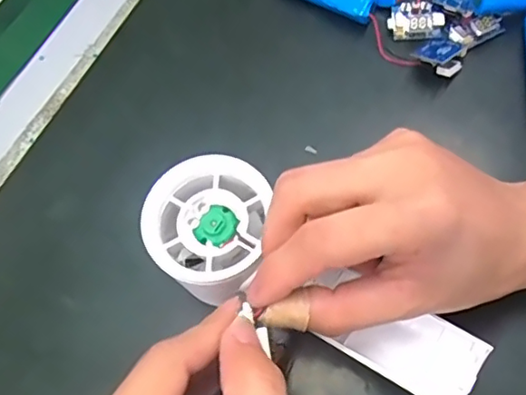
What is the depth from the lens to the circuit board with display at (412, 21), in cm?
34.1
